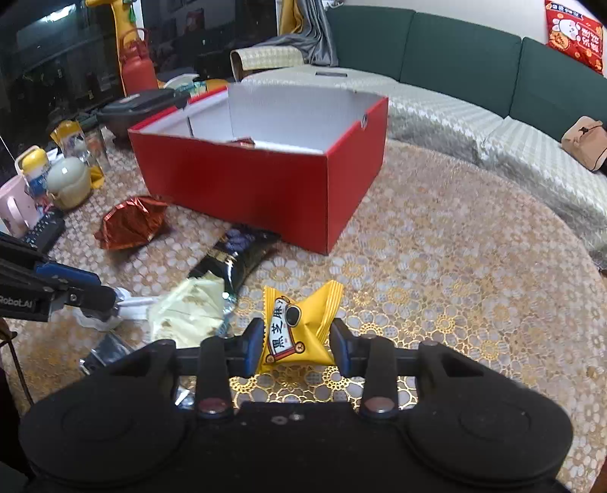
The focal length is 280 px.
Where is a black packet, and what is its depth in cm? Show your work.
Location: (241, 248)
Edge pixels: (215, 243), (252, 269)
Size in pixels = √((252 − 215)² + (269 − 243)²) = 45 px
Real size ≈ 4.1 cm
Distance = focal length × real size / size in pixels = 280 × 4.1 / 45 = 25.5 cm
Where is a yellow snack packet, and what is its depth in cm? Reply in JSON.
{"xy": [296, 327], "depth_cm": 13.3}
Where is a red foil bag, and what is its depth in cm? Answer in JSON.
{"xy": [131, 225], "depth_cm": 27.0}
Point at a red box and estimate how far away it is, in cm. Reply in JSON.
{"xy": [315, 160], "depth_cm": 19.8}
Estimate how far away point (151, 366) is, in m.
0.070
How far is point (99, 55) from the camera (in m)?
1.302
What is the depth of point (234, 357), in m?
0.092
